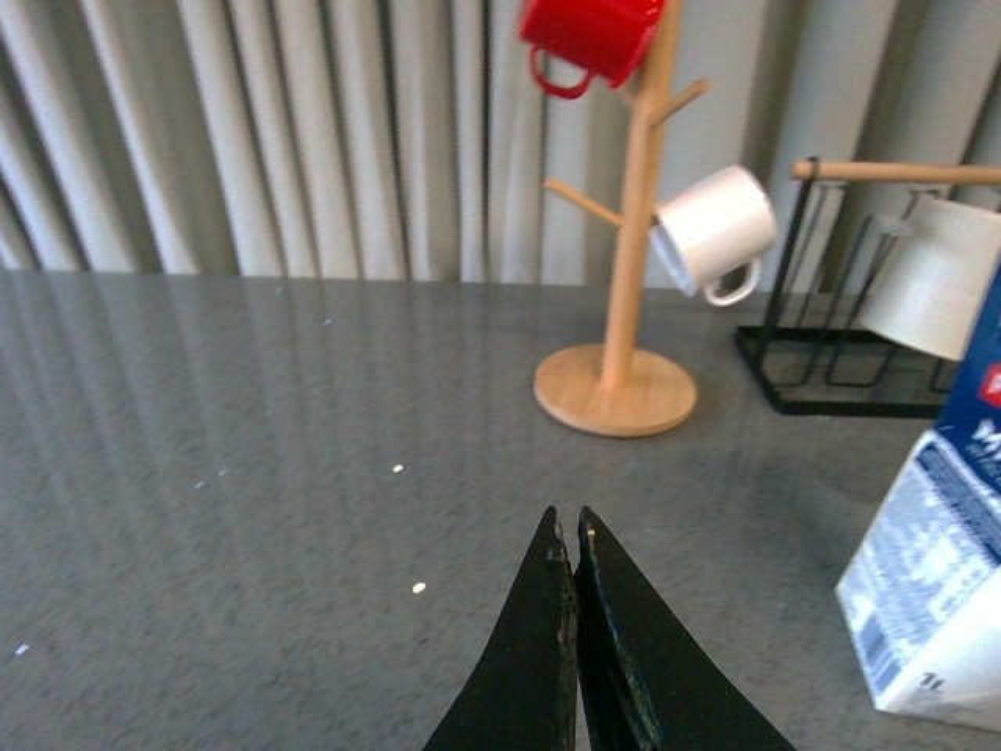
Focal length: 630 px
Question: What's the grasp width for the small white cup near (x=715, y=232)?
Answer: 3.4 in.

Question: Tell which is farther away: the small white cup near (x=715, y=232) or the red mug near (x=591, y=39).
Answer: The small white cup.

Question: Estimate depth: the milk near (x=940, y=595).
Answer: 9.8 in.

Question: What is the distance between the milk near (x=940, y=595) and the red mug near (x=591, y=39), measured point to point?
Answer: 12.7 in.

